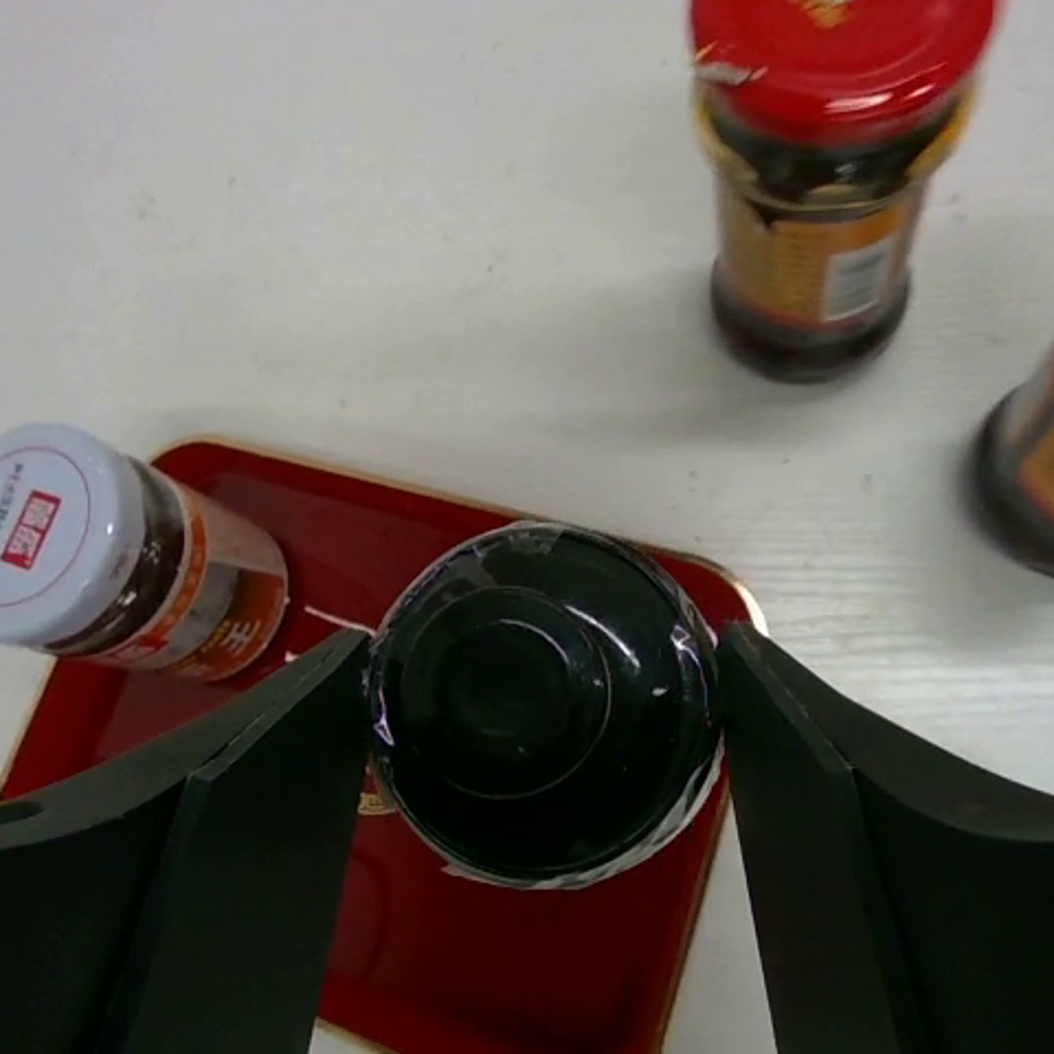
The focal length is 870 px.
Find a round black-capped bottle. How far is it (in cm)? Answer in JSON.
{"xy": [543, 736], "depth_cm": 12.0}
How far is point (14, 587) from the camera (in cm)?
22.3
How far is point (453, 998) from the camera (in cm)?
26.6
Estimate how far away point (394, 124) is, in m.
0.371
